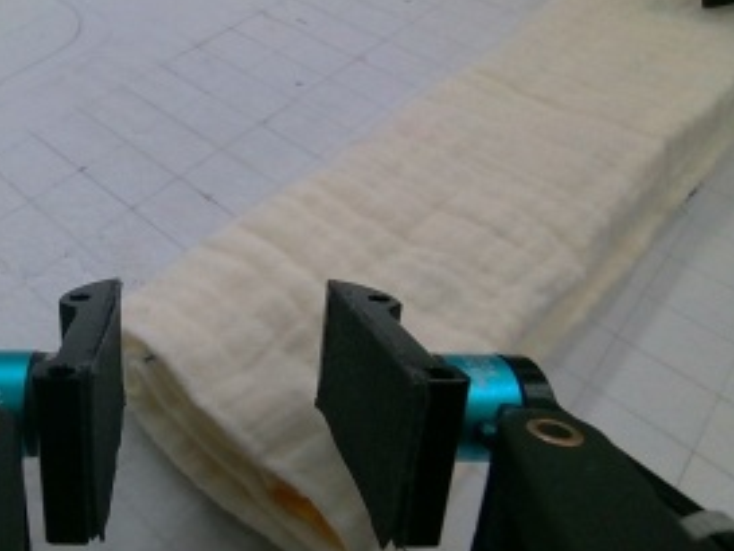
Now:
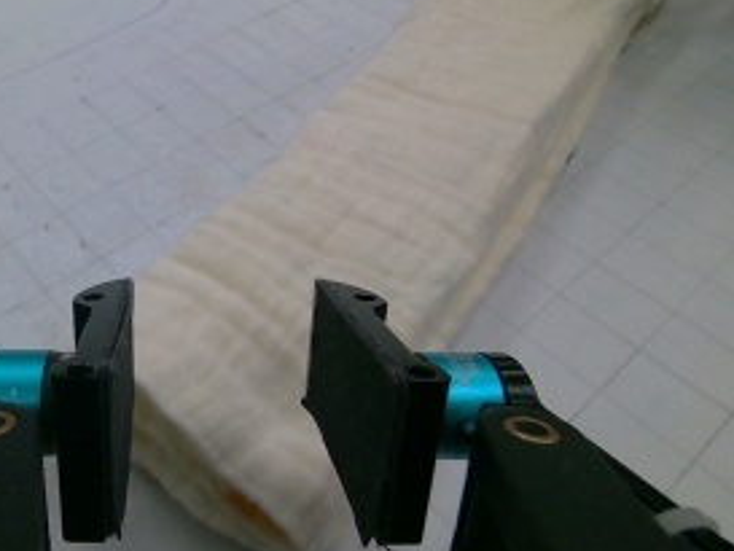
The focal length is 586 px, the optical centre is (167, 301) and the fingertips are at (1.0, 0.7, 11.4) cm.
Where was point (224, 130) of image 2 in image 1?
[162, 194]
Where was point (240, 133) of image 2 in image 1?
[183, 197]
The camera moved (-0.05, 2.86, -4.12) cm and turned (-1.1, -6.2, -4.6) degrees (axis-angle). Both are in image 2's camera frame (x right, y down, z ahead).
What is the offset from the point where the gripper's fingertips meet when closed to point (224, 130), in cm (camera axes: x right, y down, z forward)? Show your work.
Match in image 1: (162, 194)
Lens distortion: small
Without the rotation = (162, 194) rotated by (1.1, 6.2, 4.6) degrees = (235, 184)
Parallax in y = 184 - 130 = 54 px
Pixels from centre = 184 - 301 = -117 px
Depth = (focal length · move down - pixels from centre · move ahead) / parallax = (586 · 2.86 - (-117) · (-4.12)) / 54 = (1675.96 - 482.04) / 54 = 1193.92 / 54 = 22.1 cm
Right of the camera = (x - centre x) · depth / focal length = (224 - 167) · 22.1 / 586 = 2.1 cm
Down from the camera = (y - centre y) · depth / focal length = (130 - 301) · 22.1 / 586 = -6.4 cm
Offset = (right, down, depth) - fingertips = (2.1, -6.4, 22.1) - (1.0, 0.7, 11.4) = (1.1, -7.1, 10.7) cm
Is that point where the fingertips would close? no
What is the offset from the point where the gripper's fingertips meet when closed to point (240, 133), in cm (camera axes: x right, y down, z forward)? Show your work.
Match in image 1: (183, 197)
Lens distortion: small
Without the rotation = (183, 197) rotated by (1.1, 6.2, 4.6) degrees = (256, 189)
Parallax in y = 189 - 133 = 56 px
Pixels from centre = 189 - 301 = -112 px
Depth = (focal length · move down - pixels from centre · move ahead) / parallax = (586 · 2.86 - (-112) · (-4.12)) / 56 = (1675.96 - 461.44) / 56 = 1214.52 / 56 = 21.7 cm
Right of the camera = (x - centre x) · depth / focal length = (240 - 167) · 21.7 / 586 = 2.7 cm
Down from the camera = (y - centre y) · depth / focal length = (133 - 301) · 21.7 / 586 = -6.2 cm
Offset = (right, down, depth) - fingertips = (2.7, -6.2, 21.7) - (1.0, 0.7, 11.4) = (1.7, -6.9, 10.3) cm
Is that point where the fingertips would close? no
